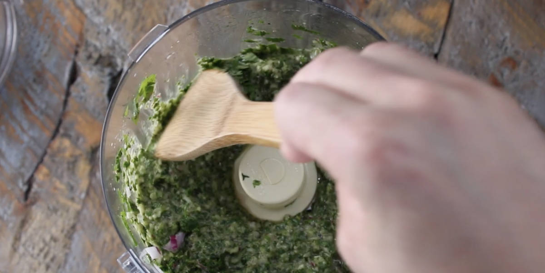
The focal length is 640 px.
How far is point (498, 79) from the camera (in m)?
0.49
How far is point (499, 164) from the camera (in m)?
0.27
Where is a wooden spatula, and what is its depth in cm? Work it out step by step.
Pixel: (216, 120)
Edge pixels: (161, 135), (272, 107)
Span in pixels = √((272 - 161)² + (135 - 107)²) = 114 px
Actual span ≈ 7.5 cm
Depth = focal length · actual span / span in pixels = 640 · 7.5 / 114 = 42.1 cm
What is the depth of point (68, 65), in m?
0.52
